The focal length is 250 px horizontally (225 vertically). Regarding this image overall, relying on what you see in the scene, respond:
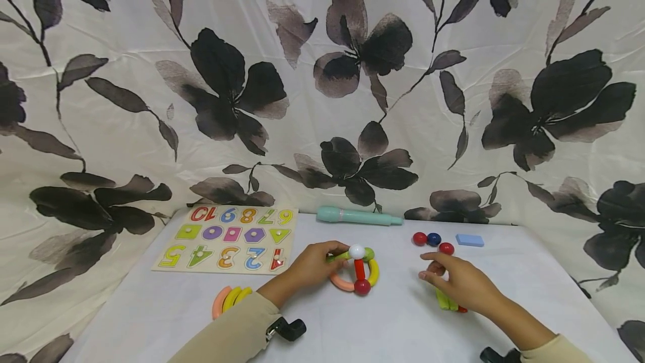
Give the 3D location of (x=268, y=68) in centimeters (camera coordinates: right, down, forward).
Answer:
(-10.8, -21.4, 42.2)

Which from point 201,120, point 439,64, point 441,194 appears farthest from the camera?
point 441,194

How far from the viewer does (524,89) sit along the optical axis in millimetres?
431

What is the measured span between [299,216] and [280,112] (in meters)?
0.332

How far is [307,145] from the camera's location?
528 mm

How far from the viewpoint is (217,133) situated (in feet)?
1.760

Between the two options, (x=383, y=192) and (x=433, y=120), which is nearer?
(x=433, y=120)

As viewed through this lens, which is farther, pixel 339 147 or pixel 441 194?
pixel 441 194

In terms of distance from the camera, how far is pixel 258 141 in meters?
0.541

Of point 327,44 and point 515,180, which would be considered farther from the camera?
point 515,180

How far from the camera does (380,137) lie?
512 mm

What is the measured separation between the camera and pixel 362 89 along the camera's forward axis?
0.444 meters

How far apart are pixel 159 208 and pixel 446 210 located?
0.763 metres

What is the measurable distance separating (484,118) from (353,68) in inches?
10.90

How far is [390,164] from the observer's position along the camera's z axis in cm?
56.3

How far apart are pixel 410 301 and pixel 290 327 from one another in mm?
253

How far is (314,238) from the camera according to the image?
628mm

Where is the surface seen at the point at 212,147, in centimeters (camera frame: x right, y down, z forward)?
(-27.1, -8.4, 56.0)

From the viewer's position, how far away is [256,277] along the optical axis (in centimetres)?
54.0

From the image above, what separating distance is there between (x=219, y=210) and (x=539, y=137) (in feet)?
2.509

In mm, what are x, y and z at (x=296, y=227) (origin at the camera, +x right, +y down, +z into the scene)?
(-92, 139, 651)

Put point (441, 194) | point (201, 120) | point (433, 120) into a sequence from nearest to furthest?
point (433, 120) < point (201, 120) < point (441, 194)

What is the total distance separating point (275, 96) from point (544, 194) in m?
0.636
